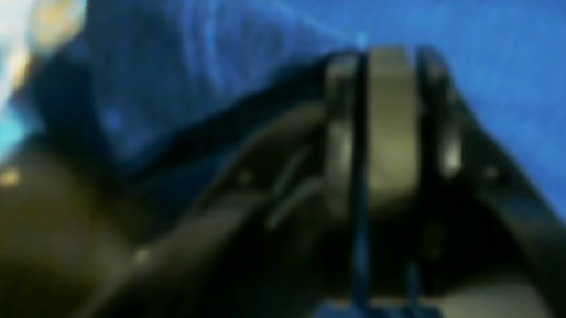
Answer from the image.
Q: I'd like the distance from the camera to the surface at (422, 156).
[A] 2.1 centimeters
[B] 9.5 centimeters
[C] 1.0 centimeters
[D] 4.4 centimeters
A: B
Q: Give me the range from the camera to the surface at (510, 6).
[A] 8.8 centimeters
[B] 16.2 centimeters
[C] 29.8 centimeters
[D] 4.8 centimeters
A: C
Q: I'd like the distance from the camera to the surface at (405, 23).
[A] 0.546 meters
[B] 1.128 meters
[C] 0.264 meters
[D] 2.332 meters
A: C
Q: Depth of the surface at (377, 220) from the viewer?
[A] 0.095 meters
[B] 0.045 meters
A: A
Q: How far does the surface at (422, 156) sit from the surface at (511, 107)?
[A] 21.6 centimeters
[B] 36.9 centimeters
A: A
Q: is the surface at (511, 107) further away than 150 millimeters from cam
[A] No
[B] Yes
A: B
